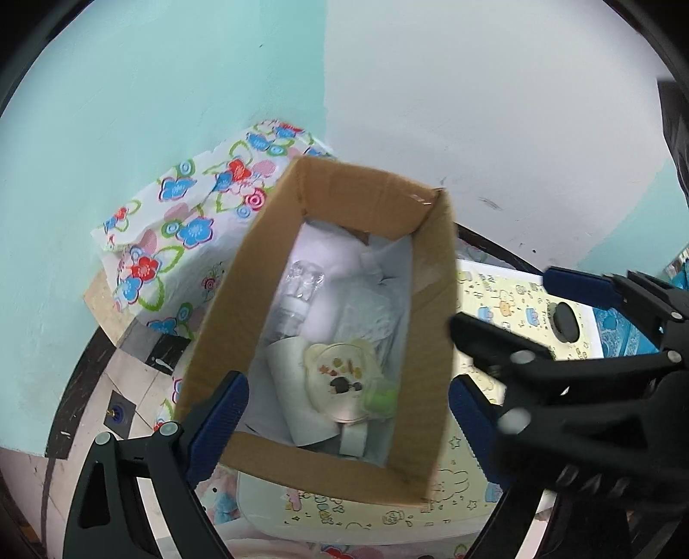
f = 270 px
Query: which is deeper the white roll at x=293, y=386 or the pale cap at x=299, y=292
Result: the pale cap
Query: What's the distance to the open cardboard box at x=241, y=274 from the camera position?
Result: 176 mm
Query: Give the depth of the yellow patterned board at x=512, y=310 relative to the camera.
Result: 357 mm
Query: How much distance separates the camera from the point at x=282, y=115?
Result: 574 mm
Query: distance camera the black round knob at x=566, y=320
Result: 348 mm
